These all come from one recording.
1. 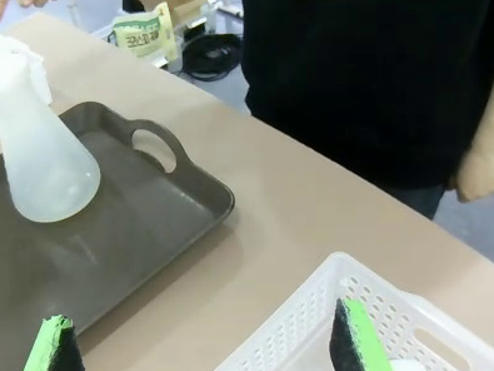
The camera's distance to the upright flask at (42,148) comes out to 40.4 cm.
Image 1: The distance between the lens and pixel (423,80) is 45.7 cm.
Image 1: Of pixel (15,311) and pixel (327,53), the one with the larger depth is pixel (327,53).
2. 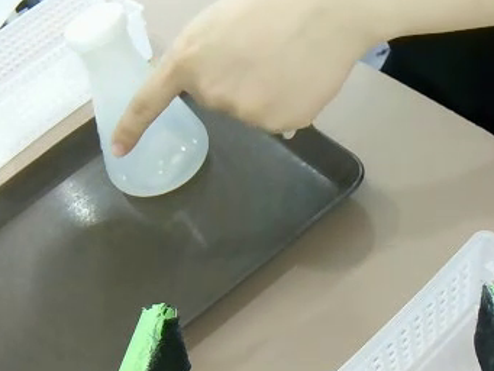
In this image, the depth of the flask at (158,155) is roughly 46.2 cm.
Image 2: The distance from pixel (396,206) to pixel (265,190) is 11.6 cm.
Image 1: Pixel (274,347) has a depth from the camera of 31.5 cm.
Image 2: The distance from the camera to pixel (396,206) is 42.4 cm.
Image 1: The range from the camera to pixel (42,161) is 40.9 cm.
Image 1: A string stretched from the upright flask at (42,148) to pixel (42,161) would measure 1.3 cm.
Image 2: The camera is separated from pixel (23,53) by 72.4 cm.
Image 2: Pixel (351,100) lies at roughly 52.0 cm from the camera.
